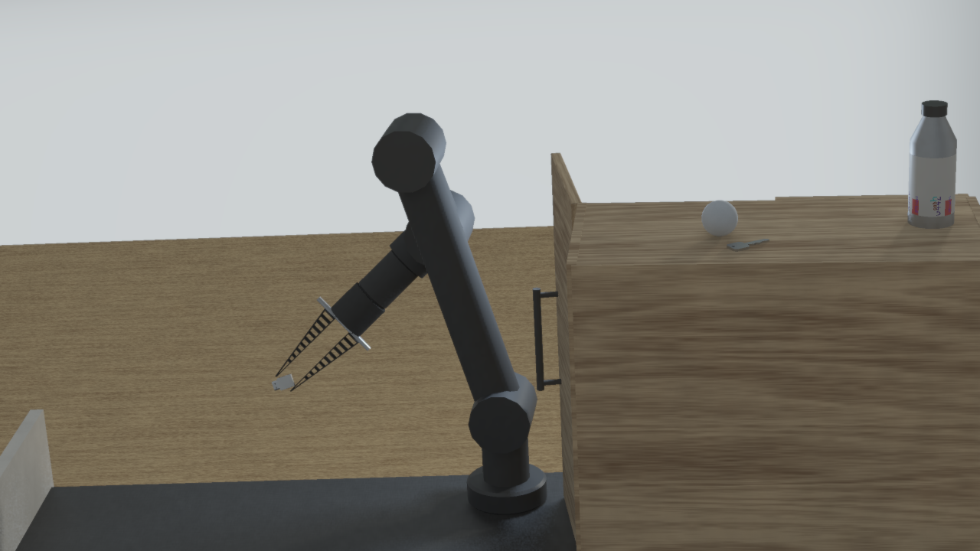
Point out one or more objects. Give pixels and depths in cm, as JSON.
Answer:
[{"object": "plug", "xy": [283, 383], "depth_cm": 278.0}, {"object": "key", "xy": [744, 246], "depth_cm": 219.5}]

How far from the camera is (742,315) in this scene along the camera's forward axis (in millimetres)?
2168

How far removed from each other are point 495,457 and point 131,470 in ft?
8.56

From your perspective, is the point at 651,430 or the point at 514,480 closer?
the point at 651,430

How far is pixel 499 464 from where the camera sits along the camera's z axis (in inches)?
108.09

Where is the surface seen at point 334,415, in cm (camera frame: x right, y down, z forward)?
(-44.5, 40.3, 542.9)

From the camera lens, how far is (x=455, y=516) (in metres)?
2.75

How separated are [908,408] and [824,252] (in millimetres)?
206

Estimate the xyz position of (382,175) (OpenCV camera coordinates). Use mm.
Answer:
(-148, -137, 2604)

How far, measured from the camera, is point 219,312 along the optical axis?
6.29m

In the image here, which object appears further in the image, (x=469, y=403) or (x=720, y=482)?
(x=469, y=403)

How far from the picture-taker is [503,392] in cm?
271.0

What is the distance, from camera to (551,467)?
503.3cm

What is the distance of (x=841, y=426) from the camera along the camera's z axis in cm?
220.2

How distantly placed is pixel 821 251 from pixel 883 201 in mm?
206

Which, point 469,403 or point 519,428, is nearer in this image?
point 519,428

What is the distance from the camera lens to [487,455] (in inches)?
108.39

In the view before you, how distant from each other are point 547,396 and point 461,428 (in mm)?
318
